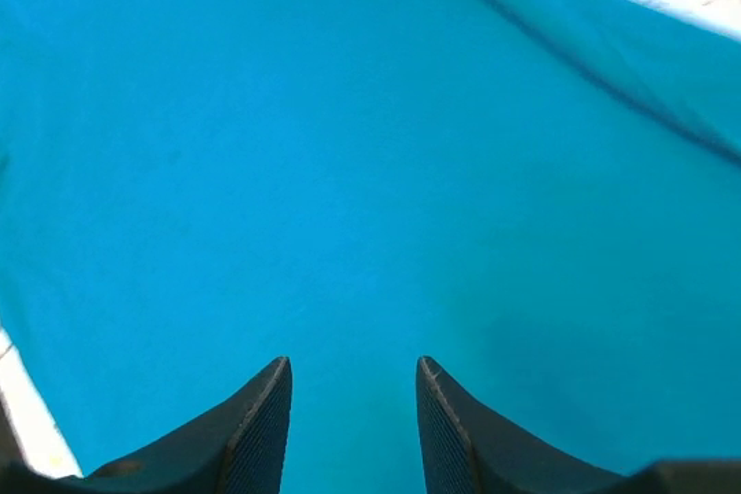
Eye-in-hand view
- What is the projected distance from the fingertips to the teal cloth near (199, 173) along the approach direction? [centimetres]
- 17.7 centimetres
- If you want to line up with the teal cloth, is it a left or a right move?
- left
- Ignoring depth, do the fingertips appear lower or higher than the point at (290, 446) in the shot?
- higher
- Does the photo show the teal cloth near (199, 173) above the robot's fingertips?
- yes
